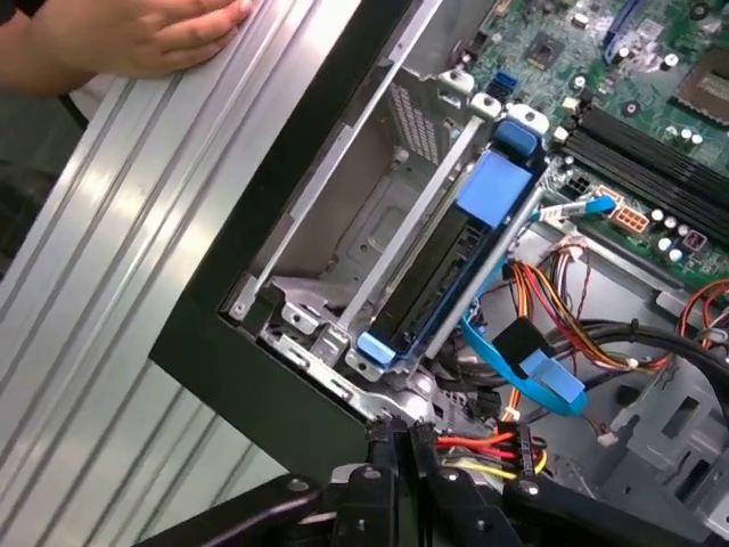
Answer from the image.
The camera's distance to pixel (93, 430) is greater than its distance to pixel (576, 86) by 9 cm.
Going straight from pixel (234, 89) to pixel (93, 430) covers 33 cm.
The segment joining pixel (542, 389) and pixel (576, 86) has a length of 22 cm.
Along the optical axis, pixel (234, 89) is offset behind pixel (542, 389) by 18 cm.
